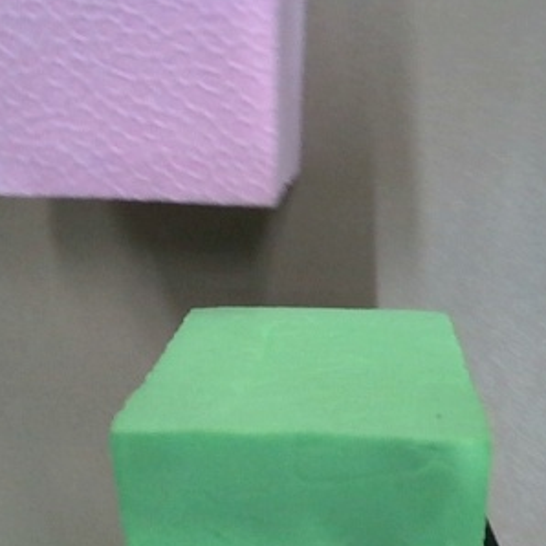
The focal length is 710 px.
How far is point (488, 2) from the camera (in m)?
0.199
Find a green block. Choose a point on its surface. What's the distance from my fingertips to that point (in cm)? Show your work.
Where the fingertips would meet: pixel (324, 524), depth ≈ 16.4 cm
Green block: pixel (299, 447), depth ≈ 10.6 cm
Ahead = object depth - fingertip depth = 10.6 - 16.4 = -5.8 cm
Right of the fingertips ≈ 0.0 cm
Down from the fingertips ≈ -3.3 cm
Straight-line distance = √(ahead² + right² + down²) = √((-5.8)² + 0.0² + (-3.3)²) = 6.7 cm
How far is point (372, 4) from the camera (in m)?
0.199
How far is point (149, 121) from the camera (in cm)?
14.5
